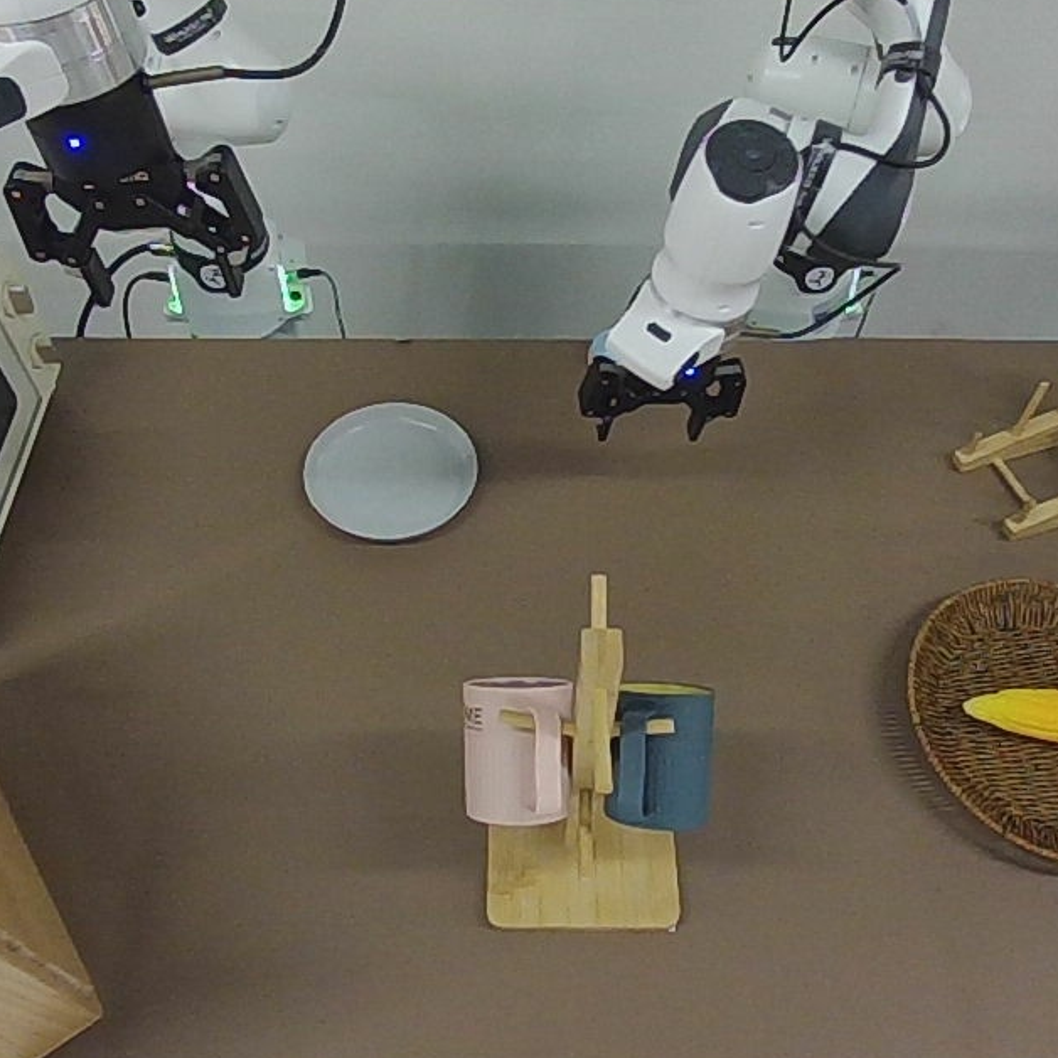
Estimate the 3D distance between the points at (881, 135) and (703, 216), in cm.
17.9
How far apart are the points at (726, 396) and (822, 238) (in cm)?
19.6
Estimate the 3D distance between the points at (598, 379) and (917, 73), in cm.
35.4
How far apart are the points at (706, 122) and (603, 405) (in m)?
0.274
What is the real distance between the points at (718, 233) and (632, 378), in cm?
20.6
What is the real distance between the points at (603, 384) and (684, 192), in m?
0.219
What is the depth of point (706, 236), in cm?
77.0
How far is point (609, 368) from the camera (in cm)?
94.8
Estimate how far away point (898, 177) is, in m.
0.805
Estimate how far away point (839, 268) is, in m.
0.846
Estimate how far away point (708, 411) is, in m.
1.000
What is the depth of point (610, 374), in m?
0.946
